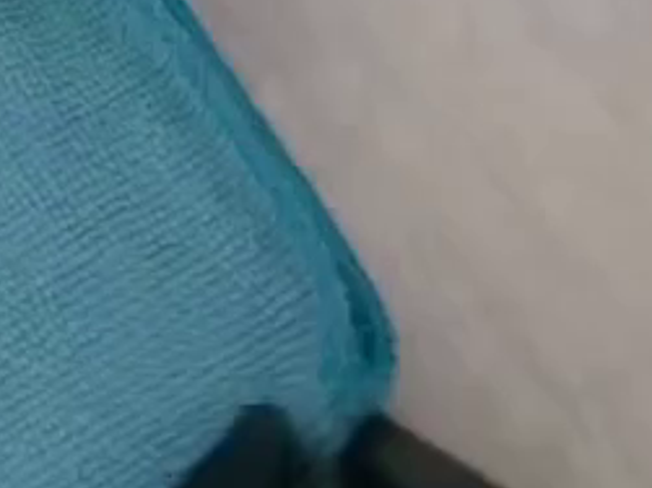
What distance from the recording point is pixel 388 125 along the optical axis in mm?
127

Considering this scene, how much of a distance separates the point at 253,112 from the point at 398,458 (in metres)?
0.059

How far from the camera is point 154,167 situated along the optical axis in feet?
0.417

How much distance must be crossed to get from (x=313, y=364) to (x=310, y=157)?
0.105 feet

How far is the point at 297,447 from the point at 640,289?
5.1cm

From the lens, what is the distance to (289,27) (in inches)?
5.27

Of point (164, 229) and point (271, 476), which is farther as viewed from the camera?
point (164, 229)

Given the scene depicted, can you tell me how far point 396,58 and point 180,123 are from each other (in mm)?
34

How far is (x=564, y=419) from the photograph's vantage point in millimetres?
112

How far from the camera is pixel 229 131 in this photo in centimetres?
12.6

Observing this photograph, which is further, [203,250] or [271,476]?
[203,250]

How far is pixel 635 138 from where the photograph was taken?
124 mm

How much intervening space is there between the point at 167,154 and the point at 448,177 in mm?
42

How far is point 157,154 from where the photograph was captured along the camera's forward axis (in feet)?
0.418

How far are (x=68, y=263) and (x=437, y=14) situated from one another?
0.067 meters

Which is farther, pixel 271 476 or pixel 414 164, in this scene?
pixel 414 164

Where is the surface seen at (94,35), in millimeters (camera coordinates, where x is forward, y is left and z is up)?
(134, 37, 33)

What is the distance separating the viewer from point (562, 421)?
4.43 inches

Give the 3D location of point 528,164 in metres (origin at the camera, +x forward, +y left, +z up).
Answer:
(0.124, -0.028, 0.011)

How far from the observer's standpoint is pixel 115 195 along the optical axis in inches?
4.99

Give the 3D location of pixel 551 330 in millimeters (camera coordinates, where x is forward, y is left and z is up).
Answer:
(116, -30, -12)
